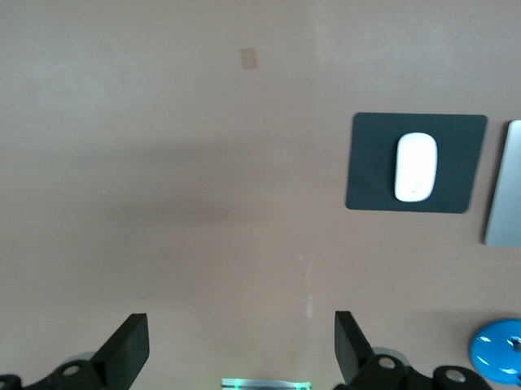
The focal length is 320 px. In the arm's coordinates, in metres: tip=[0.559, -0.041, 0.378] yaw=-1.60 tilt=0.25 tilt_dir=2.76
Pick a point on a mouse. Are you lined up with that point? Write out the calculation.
Mouse: pixel (417, 150)
Going straight down, the gripper lands at: (276, 161)
Offset right in the picture ≈ 0.219 m
Offset up in the picture ≈ 0.021 m
Picture right, in the arm's axes = (cos(yaw), sin(yaw)) = (cos(-1.60), sin(-1.60)) = (-0.029, -1.000)
Picture up, in the arm's axes = (-sin(yaw), cos(yaw)) = (1.000, -0.029)
Move = offset right * picture right + offset up * picture up = 0.219 * (-0.029, -1.000) + 0.021 * (1.000, -0.029) = (0.015, -0.220) m
New position = tip + move = (0.559, -0.041) + (0.015, -0.220) = (0.574, -0.261) m
Length of the move = sqrt(0.015^2 + (-0.220)^2) = 0.221 m
Lined up (within 0.02 m)? 0.221 >= 0.02, so no
